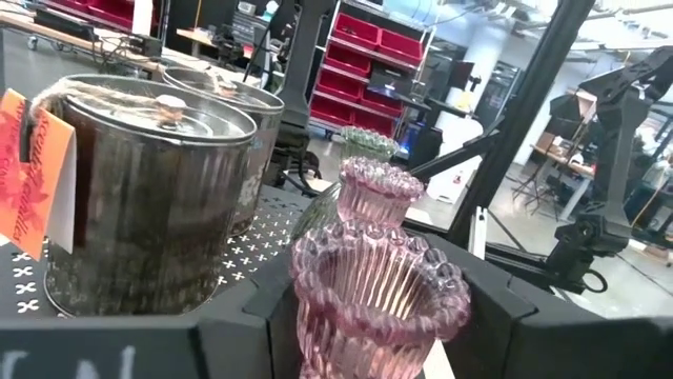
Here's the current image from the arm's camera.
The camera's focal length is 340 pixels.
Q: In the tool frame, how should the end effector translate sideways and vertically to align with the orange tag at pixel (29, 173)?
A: Move 0.115 meters left and 0.023 meters up.
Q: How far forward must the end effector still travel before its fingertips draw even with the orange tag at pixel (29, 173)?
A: 0.012 meters forward.
